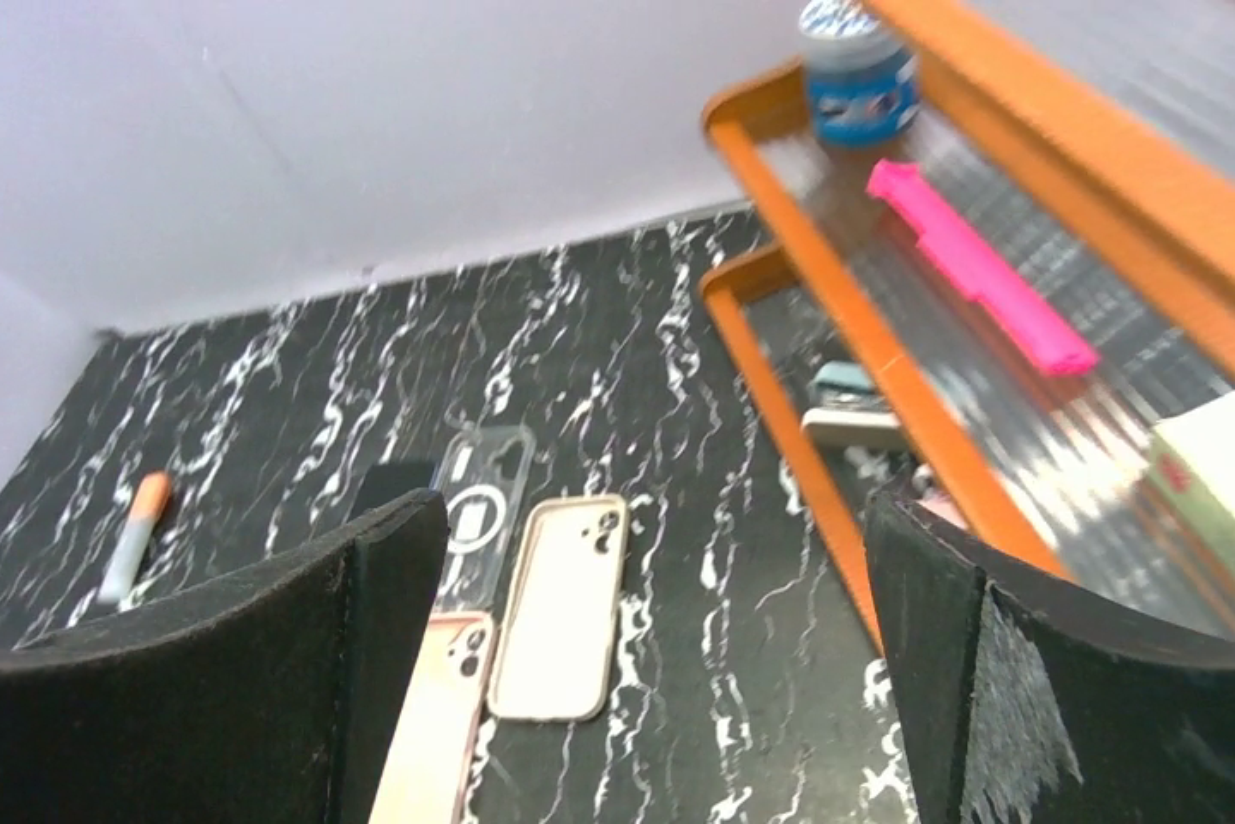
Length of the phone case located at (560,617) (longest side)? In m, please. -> 0.15
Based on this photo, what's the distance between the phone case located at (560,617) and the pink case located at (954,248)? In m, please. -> 0.33
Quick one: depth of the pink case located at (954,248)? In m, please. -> 0.36
